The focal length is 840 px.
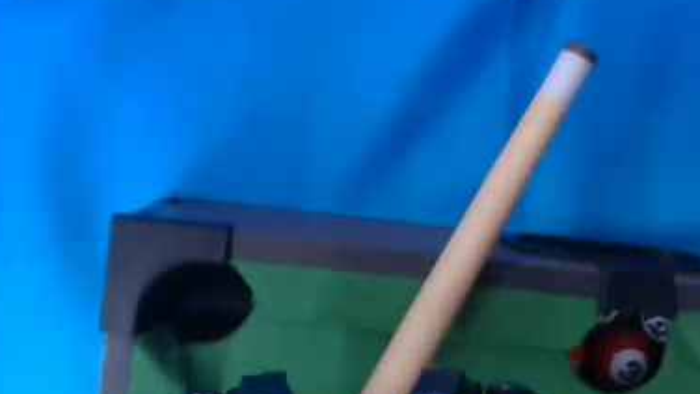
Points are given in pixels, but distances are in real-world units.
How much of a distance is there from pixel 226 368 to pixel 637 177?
0.181 m

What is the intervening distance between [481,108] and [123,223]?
0.150m

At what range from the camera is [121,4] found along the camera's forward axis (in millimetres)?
340

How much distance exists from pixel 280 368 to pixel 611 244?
0.457 feet

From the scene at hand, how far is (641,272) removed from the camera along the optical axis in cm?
27.8

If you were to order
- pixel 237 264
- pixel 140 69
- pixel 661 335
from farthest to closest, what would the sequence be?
pixel 140 69
pixel 661 335
pixel 237 264

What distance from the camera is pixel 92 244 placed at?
350mm

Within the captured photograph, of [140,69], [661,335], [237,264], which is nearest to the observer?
[237,264]

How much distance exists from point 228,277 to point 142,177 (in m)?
0.069

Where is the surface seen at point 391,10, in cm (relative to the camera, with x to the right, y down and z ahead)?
(1.7, -7.6, 33.8)

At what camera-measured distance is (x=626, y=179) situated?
1.130 feet

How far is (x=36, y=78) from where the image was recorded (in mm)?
343

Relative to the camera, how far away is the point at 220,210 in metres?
0.317

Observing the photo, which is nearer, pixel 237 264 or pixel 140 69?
pixel 237 264

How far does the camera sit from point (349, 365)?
0.301m

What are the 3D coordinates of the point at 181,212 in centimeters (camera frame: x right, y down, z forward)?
(-6.0, 0.5, 29.9)

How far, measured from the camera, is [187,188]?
347mm

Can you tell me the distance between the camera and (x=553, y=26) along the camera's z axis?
338 mm

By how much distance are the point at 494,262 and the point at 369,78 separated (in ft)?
0.334

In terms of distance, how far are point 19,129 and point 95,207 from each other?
44 millimetres

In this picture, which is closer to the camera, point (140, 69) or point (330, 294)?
point (330, 294)

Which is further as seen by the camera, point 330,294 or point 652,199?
point 652,199

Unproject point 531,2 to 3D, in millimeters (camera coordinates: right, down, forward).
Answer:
(74, -79, 337)
